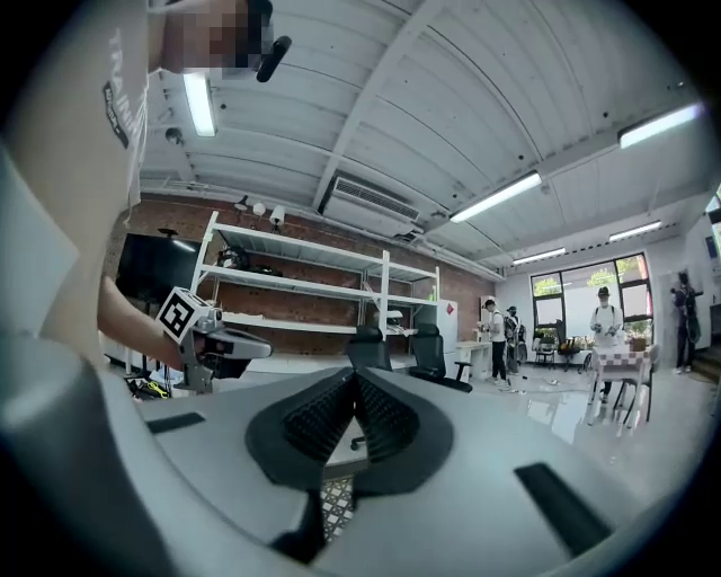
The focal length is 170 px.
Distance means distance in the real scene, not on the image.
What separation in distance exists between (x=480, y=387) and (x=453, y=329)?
126.1cm

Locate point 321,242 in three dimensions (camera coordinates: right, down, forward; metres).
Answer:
(-0.581, -0.639, 2.446)

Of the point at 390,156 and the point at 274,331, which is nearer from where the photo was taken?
the point at 390,156

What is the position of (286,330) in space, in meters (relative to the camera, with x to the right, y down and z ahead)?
(-0.957, 0.580, 2.059)

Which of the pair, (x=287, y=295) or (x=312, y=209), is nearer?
(x=287, y=295)

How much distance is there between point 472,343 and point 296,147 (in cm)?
451.3

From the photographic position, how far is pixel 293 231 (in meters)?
2.29

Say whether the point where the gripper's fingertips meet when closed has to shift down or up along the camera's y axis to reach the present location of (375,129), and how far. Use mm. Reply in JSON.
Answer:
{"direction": "up", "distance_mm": 1592}

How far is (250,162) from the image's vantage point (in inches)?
66.66

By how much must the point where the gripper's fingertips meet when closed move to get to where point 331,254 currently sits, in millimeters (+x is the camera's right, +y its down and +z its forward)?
(-328, -420, 1816)

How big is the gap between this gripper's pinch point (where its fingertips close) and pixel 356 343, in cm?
163.0

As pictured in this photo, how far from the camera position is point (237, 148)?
1.43 m

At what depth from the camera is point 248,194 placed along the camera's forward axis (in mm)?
1943

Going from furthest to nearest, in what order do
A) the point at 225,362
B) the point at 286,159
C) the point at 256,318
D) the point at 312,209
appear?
the point at 312,209 → the point at 286,159 → the point at 256,318 → the point at 225,362

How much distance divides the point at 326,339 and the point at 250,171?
2568 millimetres

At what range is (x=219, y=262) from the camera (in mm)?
1383

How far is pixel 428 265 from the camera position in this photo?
3.36 metres

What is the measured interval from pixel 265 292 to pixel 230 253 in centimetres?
72.7

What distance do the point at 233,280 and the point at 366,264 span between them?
1658 millimetres

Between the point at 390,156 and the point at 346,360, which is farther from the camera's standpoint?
the point at 346,360

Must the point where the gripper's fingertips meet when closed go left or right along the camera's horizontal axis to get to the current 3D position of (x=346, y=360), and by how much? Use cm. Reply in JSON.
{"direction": "left", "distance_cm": 17.5}

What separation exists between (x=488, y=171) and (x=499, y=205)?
30.83 inches

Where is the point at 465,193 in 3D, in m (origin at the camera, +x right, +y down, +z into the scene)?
(1.461, -1.292, 1.981)

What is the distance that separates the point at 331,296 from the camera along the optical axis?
7.768ft

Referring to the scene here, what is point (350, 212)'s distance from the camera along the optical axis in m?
2.27

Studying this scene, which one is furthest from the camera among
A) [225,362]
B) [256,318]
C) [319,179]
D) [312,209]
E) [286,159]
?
[312,209]

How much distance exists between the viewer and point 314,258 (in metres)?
2.16
